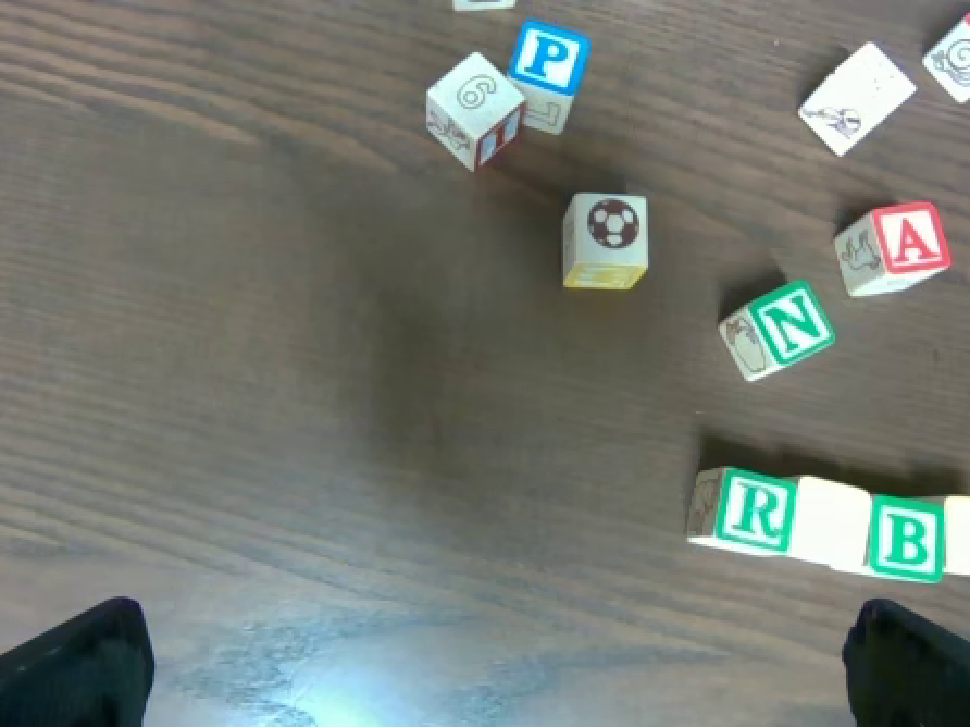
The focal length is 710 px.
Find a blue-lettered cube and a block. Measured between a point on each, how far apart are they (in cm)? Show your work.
Blue-lettered cube: pixel (553, 46), depth ~ 29.7 cm
Block: pixel (475, 109), depth ~ 28.8 cm
Offset in the image plane ~ 4.5 cm
Depth offset = 29.7 - 28.8 = 0.9 cm
Distance = sqrt(offset in the image plane**2 + depth offset**2) = sqrt(4.5**2 + 0.9**2) = 4.6 cm
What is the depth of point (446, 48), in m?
0.326
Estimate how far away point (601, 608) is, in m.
0.286
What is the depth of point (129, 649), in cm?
9.3
